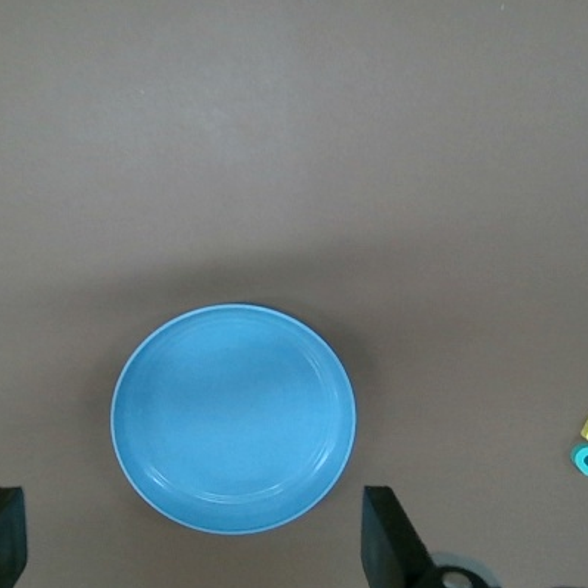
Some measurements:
Q1. Lateral offset, tool tip to the blue plate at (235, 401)?
A1. Right: 13mm

Q2. Forward gap along the approach axis between gripper tips and the blue plate?
A2. 309mm

